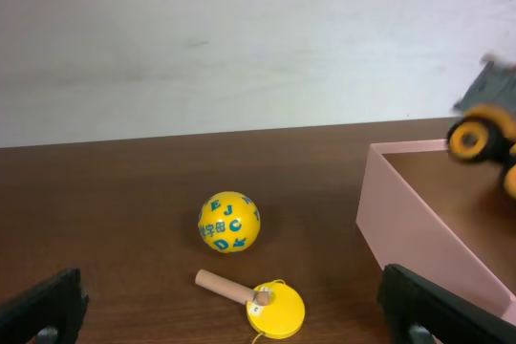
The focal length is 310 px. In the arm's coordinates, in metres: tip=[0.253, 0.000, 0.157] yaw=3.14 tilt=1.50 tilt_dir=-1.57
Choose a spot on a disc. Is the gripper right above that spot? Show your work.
Disc: pixel (277, 318)
Spot straight below the gripper: below the image
Error right in the image ~ 0.027 m
Error up in the image ~ 0.096 m
Image right, in the arm's axes = (cos(yaw), sin(yaw)) = (cos(3.14), sin(3.14)) = (-1.000, 0.002)
Image up, in the arm's axes = (-sin(yaw), cos(yaw)) = (-0.002, -1.000)
Move = error right * image right + error up * image up = 0.027 * (-1.000, 0.002) + 0.096 * (-0.002, -1.000) = (-0.027, -0.096) m
Target = tip + move = (0.253, 0.000) + (-0.027, -0.096) = (0.226, -0.096) m
Distance to move = sqrt((-0.027)**2 + (-0.096)**2) = 0.100 m
Lined up (within 0.02 m)? 0.100 >= 0.02, so no
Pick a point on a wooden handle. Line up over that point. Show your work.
Wooden handle: pixel (209, 281)
Spot straight below the gripper: below the image
Error right in the image ~ -0.031 m
Error up in the image ~ 0.133 m
Image right, in the arm's axes = (cos(yaw), sin(yaw)) = (cos(3.14), sin(3.14)) = (-1.000, 0.002)
Image up, in the arm's axes = (-sin(yaw), cos(yaw)) = (-0.002, -1.000)
Move = error right * image right + error up * image up = -0.031 * (-1.000, 0.002) + 0.133 * (-0.002, -1.000) = (0.031, -0.133) m
Target = tip + move = (0.253, 0.000) + (0.031, -0.133) = (0.284, -0.133) m
Distance to move = sqrt(0.031**2 + (-0.133)**2) = 0.137 m
Lined up before moving (within 0.02 m)? 0.137 >= 0.02, so no
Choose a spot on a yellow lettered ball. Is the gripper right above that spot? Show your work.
Yellow lettered ball: pixel (228, 218)
Spot straight below the gripper: below the image
Error right in the image ~ -0.013 m
Error up in the image ~ 0.189 m
Image right, in the arm's axes = (cos(yaw), sin(yaw)) = (cos(3.14), sin(3.14)) = (-1.000, 0.002)
Image up, in the arm's axes = (-sin(yaw), cos(yaw)) = (-0.002, -1.000)
Move = error right * image right + error up * image up = -0.013 * (-1.000, 0.002) + 0.189 * (-0.002, -1.000) = (0.013, -0.189) m
Target = tip + move = (0.253, 0.000) + (0.013, -0.189) = (0.266, -0.189) m
Distance to move = sqrt(0.013**2 + (-0.189)**2) = 0.189 m
Lined up (within 0.02 m)? 0.189 >= 0.02, so no
